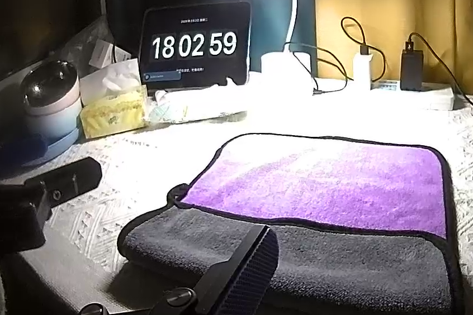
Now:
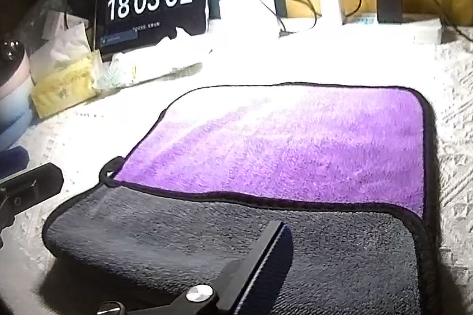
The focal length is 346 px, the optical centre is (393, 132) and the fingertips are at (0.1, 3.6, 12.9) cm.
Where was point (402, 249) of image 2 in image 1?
[434, 260]
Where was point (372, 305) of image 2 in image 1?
[418, 293]
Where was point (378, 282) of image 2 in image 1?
[420, 279]
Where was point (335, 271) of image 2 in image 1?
[387, 273]
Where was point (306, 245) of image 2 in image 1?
[362, 257]
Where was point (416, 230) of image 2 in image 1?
[443, 248]
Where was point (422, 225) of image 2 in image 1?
[447, 245]
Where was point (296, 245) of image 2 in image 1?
[356, 257]
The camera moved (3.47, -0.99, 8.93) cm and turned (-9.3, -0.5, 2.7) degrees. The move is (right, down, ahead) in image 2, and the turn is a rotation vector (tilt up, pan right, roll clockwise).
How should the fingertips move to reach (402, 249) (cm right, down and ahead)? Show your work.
Match in image 1: (434, 260)
Lens distortion: too large to triangulate
Depth by eye: about 19.4 cm
Right of the camera: about 0.5 cm
Down from the camera: about 6.9 cm
Offset = (right, down, depth) - fingertips = (0.5, 6.9, 19.4) - (0.1, 3.6, 12.9) = (0.4, 3.3, 6.5) cm
If I closed now, would that point be between the fingertips? no
